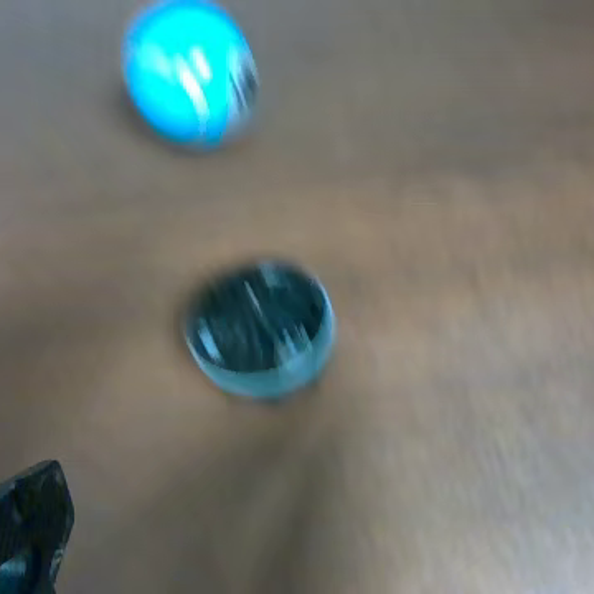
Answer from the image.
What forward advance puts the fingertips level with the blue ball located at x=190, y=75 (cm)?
17.3cm
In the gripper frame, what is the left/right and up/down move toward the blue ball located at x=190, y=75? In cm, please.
left by 5.9cm, up by 6.2cm
